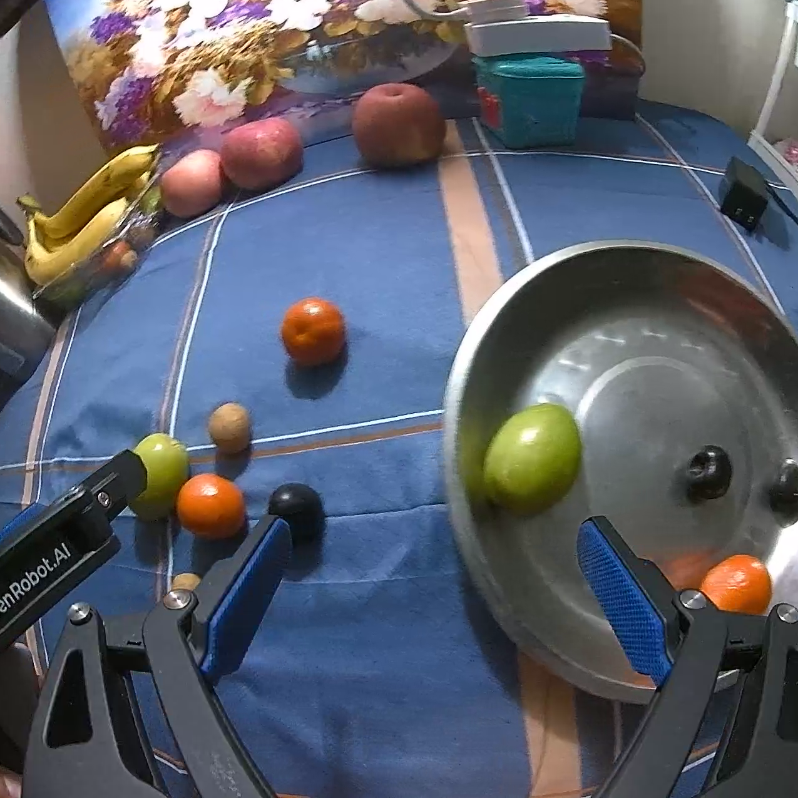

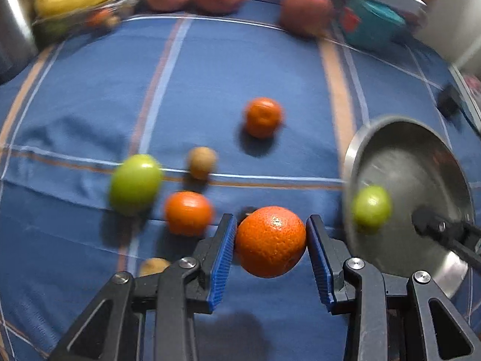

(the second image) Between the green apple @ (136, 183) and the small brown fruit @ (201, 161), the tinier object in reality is the small brown fruit.
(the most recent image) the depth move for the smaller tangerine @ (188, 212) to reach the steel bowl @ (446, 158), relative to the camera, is farther
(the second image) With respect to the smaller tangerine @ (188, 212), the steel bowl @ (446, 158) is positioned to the right in the frame.
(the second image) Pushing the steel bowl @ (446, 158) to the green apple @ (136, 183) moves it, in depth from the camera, closer
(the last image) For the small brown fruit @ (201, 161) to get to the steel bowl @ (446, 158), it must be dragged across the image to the right.
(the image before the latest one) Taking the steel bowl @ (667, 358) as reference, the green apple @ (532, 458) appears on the left side in the photo.
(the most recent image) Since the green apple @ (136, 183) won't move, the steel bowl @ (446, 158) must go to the left in the image to meet it.
